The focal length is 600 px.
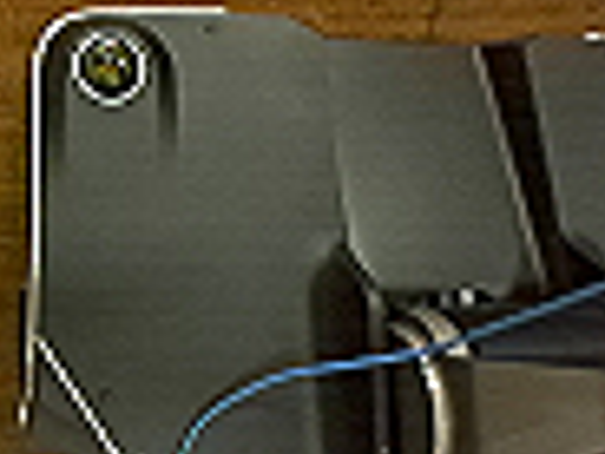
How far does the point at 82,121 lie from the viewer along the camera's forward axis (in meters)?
0.42

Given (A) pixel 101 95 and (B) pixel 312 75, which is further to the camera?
(B) pixel 312 75

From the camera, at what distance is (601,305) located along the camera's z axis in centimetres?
43.8

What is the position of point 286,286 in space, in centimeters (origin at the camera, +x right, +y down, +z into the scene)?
(-1.3, 4.3, 43.8)

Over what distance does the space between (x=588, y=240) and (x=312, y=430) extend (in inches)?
11.99

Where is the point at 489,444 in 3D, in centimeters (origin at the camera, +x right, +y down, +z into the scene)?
(10.4, 12.3, 35.3)

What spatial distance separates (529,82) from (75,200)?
41.0 cm

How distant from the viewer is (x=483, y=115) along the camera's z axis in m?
0.58

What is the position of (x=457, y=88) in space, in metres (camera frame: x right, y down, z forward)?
(0.141, -0.129, 0.581)

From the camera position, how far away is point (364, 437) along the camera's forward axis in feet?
1.36

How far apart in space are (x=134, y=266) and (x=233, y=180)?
0.323ft

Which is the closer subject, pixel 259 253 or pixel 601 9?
pixel 259 253

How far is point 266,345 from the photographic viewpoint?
0.42m

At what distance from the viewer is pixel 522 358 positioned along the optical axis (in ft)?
1.18

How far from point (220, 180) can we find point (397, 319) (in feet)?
0.53

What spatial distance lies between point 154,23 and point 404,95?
235 millimetres

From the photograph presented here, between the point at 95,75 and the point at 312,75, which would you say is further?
the point at 312,75

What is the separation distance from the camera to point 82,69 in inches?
16.68

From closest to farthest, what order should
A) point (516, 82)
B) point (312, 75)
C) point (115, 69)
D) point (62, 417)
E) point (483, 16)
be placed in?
point (62, 417)
point (115, 69)
point (312, 75)
point (516, 82)
point (483, 16)

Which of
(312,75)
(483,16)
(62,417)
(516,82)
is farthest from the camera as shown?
(483,16)

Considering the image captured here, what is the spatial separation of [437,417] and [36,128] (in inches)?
12.99

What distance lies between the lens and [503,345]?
374 millimetres

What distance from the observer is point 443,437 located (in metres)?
0.36
